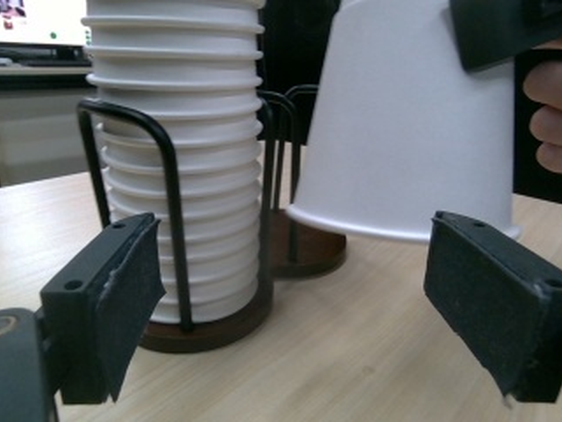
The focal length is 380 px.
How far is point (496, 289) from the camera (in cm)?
7.1
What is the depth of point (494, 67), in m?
0.123
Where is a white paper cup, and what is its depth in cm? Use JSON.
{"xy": [413, 115], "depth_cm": 12.4}
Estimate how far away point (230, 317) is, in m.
0.221
